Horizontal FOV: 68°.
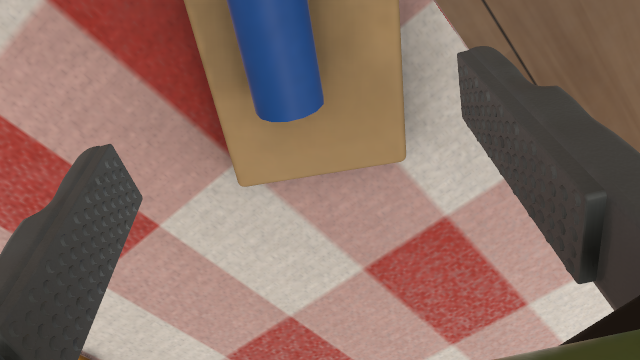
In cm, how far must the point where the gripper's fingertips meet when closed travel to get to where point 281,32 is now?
6.7

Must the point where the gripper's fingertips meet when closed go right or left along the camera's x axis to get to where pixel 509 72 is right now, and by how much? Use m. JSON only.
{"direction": "right", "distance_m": 0.056}

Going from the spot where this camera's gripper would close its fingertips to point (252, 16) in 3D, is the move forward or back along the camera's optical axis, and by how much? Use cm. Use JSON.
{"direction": "forward", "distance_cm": 4.6}

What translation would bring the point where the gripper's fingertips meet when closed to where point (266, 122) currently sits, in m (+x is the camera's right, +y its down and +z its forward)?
(-0.019, -0.016, 0.109)

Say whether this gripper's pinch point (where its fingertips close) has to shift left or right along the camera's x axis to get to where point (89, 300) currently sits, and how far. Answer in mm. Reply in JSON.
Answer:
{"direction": "left", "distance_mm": 46}

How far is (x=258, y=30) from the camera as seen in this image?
194 millimetres

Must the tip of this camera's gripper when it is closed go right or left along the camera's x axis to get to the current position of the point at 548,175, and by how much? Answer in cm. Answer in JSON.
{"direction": "right", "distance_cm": 5.2}

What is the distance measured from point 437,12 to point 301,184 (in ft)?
0.429

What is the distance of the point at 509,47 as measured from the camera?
1064 mm

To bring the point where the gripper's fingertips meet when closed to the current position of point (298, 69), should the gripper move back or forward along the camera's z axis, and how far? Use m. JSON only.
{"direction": "forward", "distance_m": 0.060}

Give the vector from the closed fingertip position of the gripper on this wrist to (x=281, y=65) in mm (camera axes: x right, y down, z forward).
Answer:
(-7, -34, 57)

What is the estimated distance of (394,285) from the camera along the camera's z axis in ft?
1.206

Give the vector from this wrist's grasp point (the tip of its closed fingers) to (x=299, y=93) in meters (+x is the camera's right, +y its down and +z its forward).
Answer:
(0.000, -0.023, 0.065)

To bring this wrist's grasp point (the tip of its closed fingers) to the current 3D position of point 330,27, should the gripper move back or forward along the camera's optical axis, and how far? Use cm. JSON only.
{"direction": "forward", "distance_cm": 8.3}

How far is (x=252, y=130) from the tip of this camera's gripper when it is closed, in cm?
11.5

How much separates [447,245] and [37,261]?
0.292 m

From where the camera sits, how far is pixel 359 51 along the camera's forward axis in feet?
0.773

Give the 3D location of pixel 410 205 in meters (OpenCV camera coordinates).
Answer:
(0.062, 0.017, 0.324)

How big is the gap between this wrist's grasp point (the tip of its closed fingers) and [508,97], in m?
0.064

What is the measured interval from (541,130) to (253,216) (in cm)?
24.4
